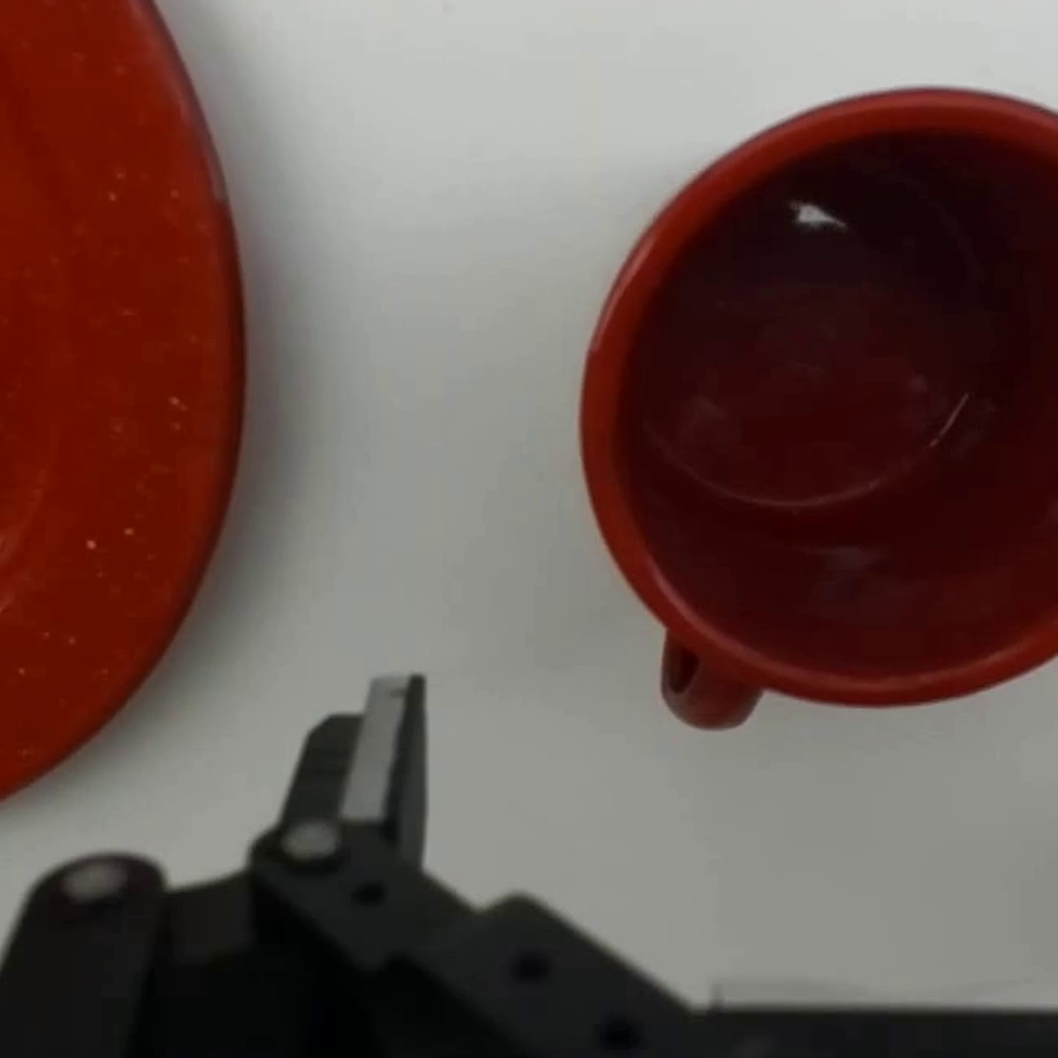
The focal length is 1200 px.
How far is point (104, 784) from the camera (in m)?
0.30
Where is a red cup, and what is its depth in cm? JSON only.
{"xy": [904, 404], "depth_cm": 25.4}
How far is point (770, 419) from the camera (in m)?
0.26
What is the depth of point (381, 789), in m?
0.13
